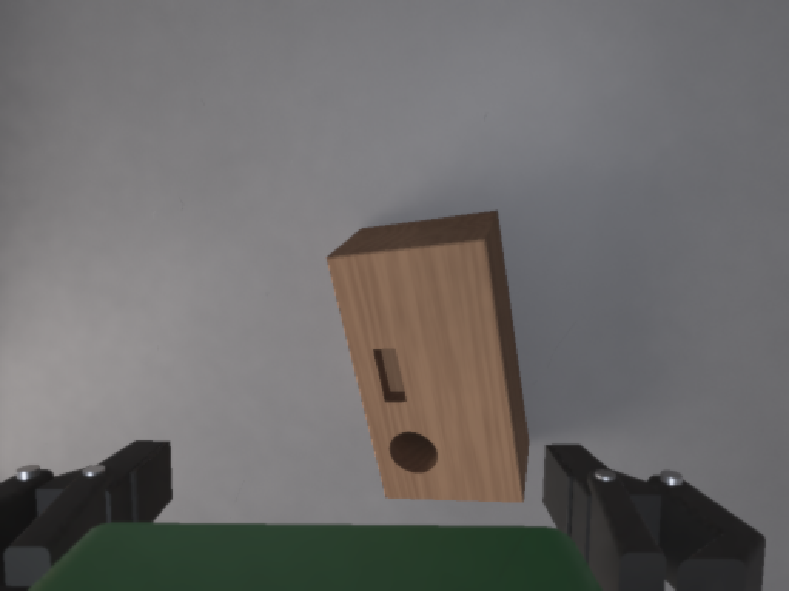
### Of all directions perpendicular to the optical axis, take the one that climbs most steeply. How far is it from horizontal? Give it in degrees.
27

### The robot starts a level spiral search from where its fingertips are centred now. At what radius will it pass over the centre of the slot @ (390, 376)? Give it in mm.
11

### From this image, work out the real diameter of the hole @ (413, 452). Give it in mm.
17

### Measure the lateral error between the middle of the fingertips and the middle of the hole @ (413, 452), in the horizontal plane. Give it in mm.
19

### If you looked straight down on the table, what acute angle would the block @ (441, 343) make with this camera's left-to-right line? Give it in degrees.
78

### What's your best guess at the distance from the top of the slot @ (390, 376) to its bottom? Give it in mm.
7

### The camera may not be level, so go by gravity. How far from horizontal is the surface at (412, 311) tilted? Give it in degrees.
0

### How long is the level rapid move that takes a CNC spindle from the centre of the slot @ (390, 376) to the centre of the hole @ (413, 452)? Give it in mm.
30

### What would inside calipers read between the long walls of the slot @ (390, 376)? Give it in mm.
8

